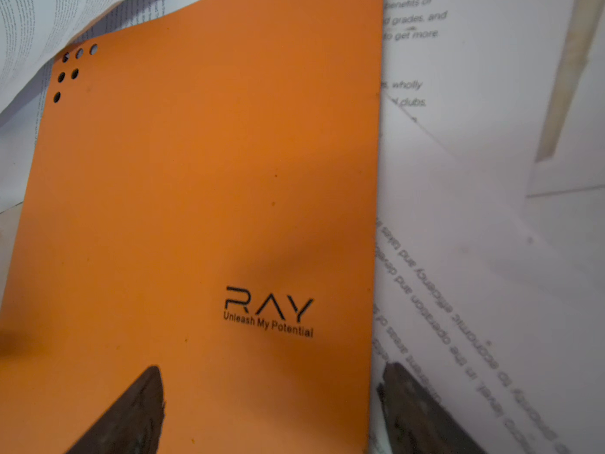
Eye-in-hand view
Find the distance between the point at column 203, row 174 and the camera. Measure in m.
0.136

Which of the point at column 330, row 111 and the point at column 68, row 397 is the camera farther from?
point at column 68, row 397

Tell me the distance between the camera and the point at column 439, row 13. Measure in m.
0.113

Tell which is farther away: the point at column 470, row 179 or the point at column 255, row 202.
point at column 255, row 202

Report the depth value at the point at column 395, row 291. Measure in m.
0.105

